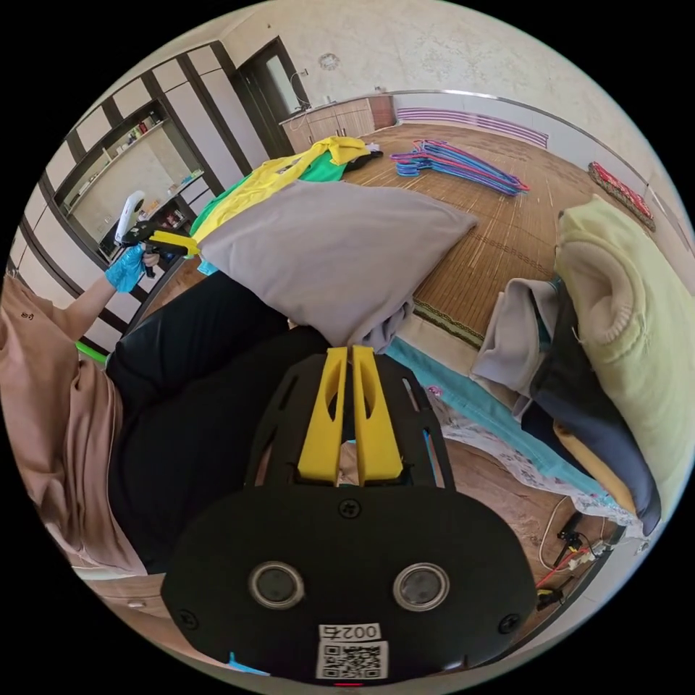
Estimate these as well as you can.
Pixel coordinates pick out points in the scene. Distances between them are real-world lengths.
Query: What is the distance between the spot at <522, 379> and the spot at <431, 211>, measured point to point? Tell me briefly.
Result: Straight line: 14.0 inches.
Query: For the log: distance between the spot at <489, 306> and the spot at <439, 278>? Tell me briefly.
Result: It's about 3.4 inches.
Query: Please determine how far apart the spot at <278, 202> and the spot at <485, 352> are. Tell me briefly.
Result: Roughly 23.7 inches.
